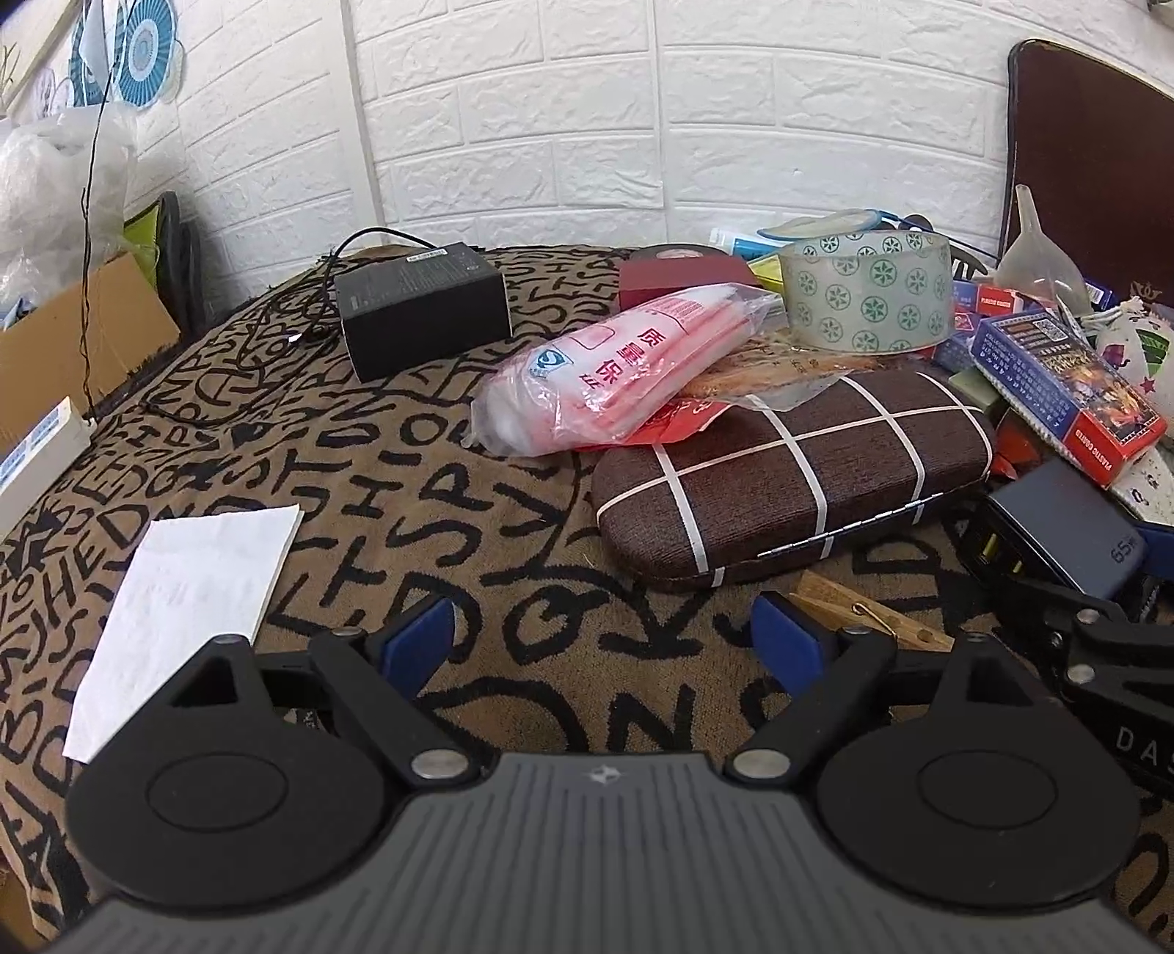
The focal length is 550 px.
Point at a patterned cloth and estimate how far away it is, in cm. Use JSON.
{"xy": [569, 654], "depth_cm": 13.3}
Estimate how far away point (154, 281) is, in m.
0.468
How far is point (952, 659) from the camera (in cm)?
7.9
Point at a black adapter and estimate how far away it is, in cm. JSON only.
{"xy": [438, 303], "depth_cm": 25.7}
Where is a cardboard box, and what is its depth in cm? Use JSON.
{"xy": [140, 329], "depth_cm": 41.5}
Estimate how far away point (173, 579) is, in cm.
15.8
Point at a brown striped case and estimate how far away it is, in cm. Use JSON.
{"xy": [760, 494], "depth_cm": 13.7}
